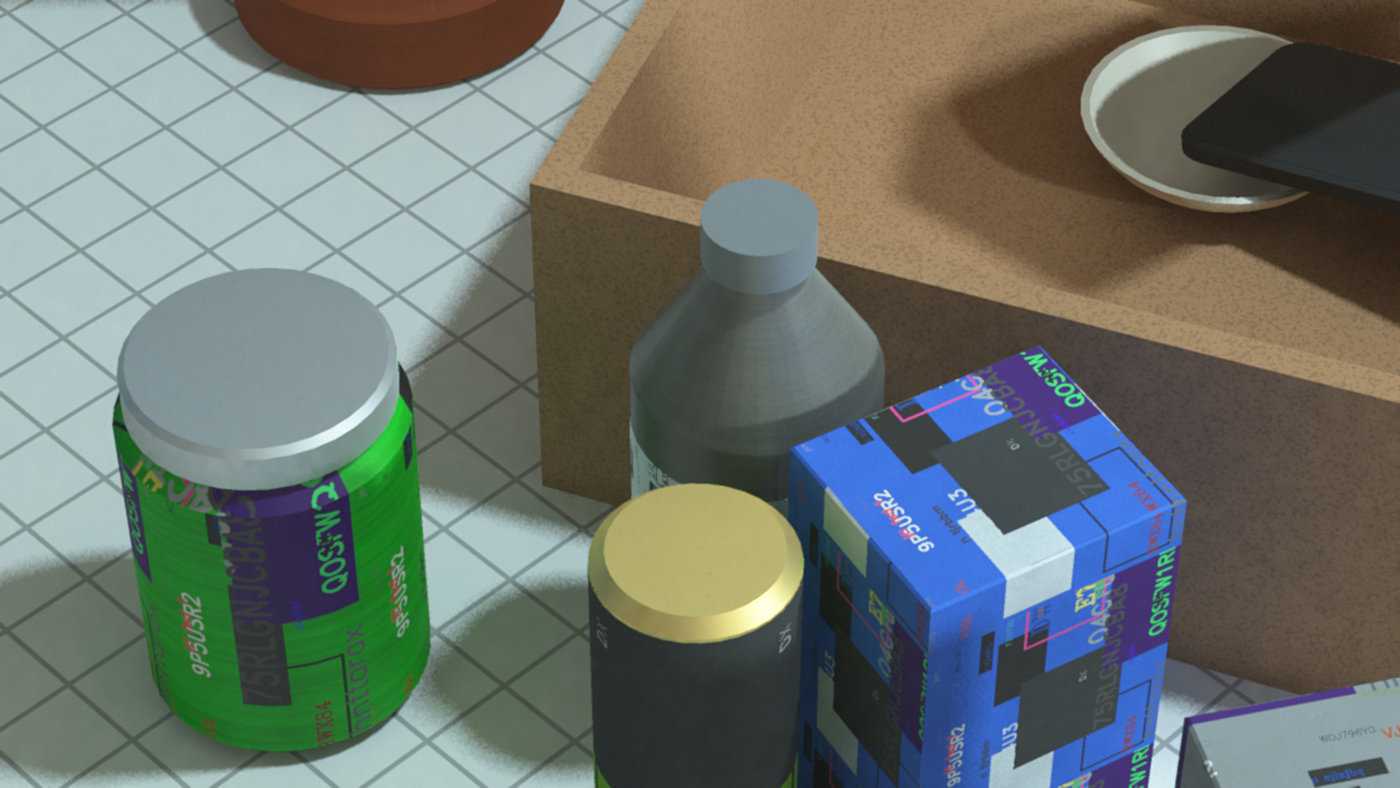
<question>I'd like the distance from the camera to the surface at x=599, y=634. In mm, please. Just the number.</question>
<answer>880</answer>
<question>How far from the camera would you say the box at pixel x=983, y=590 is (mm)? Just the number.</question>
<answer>869</answer>
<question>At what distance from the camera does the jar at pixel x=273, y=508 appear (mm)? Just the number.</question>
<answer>932</answer>
